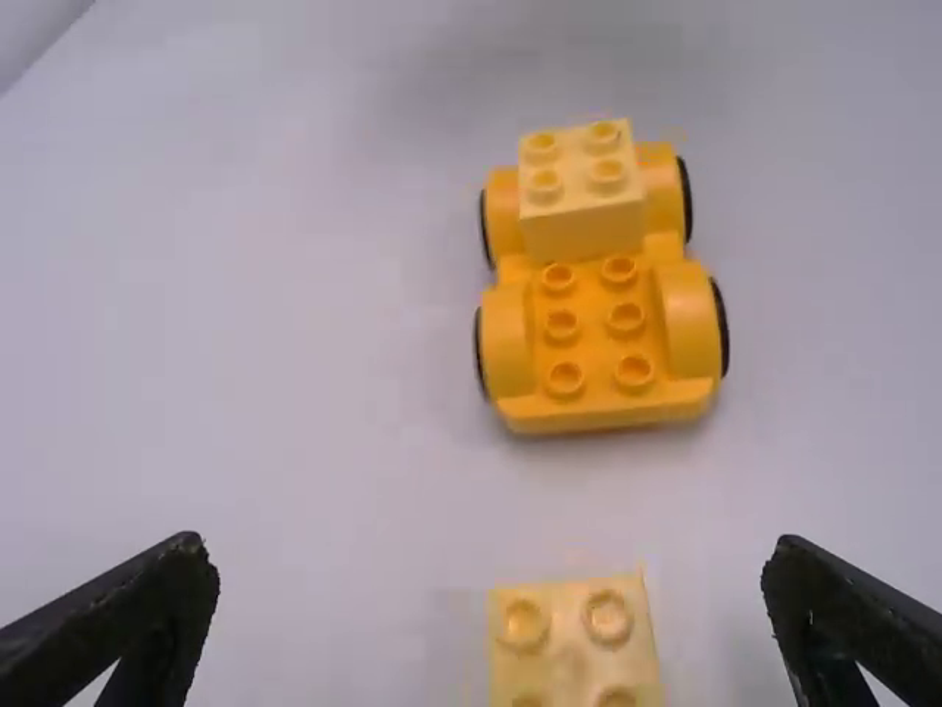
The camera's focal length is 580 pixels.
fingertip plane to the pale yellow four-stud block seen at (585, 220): 79 millimeters.
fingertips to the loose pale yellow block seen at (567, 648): 15 millimeters right / 23 millimeters down / 2 millimeters forward.
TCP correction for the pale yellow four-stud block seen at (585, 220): 26 millimeters right / 40 millimeters up.
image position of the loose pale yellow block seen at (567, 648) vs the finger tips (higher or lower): Lower.
